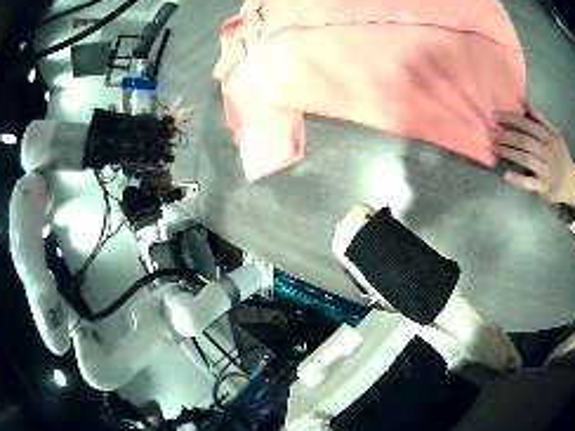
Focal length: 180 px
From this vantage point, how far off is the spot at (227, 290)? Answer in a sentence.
The camera is 18.3 inches from the spot at (227, 290).
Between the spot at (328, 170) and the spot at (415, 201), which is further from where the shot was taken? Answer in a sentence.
I'd go with the spot at (328, 170).
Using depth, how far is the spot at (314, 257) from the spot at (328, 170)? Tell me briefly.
Best guess: 6.7 inches.
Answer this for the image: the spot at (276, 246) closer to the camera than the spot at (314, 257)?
no
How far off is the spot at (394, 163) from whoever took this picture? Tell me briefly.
Estimated at 8.7 inches.
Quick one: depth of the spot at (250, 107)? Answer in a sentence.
It's about 12.7 inches away.
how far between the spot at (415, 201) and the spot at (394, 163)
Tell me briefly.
Around 2.5 inches, point to point.
